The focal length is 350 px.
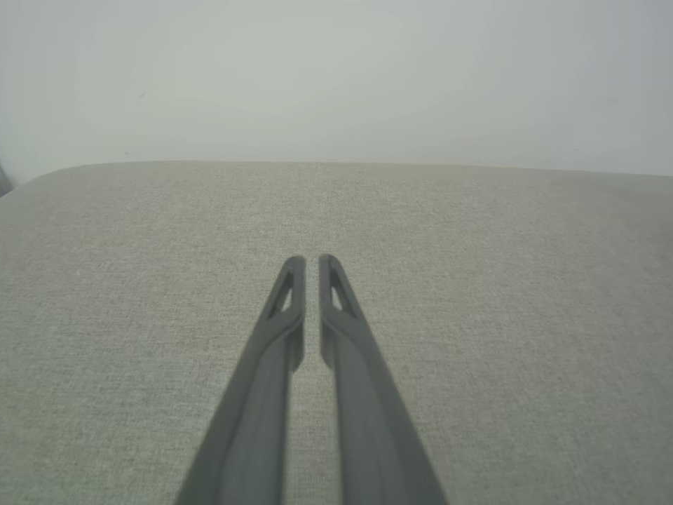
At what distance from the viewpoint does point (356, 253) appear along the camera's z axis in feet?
0.95

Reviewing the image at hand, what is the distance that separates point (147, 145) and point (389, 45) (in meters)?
0.48

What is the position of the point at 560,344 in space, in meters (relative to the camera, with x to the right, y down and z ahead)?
(0.146, 0.060, 0.227)

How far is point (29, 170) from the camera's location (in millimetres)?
669

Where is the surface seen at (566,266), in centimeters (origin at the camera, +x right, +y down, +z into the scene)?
(18.9, 1.1, 28.7)

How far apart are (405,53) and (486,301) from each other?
484mm

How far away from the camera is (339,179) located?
16.42 inches

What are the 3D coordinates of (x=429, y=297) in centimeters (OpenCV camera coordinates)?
(6.7, 3.2, 25.3)

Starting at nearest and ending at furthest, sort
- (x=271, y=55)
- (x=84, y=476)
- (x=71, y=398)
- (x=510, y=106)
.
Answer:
(x=84, y=476) < (x=71, y=398) < (x=271, y=55) < (x=510, y=106)

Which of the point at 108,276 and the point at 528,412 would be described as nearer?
the point at 528,412

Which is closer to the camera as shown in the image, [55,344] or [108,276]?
[55,344]

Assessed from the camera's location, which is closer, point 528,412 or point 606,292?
point 528,412

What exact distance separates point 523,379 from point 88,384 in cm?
25.2

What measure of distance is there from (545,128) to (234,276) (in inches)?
26.47

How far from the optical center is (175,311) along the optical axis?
0.754ft

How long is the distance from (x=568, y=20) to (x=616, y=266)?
0.49 m

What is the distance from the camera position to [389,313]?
24.0 cm

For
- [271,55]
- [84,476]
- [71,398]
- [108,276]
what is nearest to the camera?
[84,476]

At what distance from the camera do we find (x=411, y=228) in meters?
0.32

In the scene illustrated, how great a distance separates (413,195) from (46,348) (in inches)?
13.44

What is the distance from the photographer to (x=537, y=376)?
210mm

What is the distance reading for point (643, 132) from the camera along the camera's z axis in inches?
26.27

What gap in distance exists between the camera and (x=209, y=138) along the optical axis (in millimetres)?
643
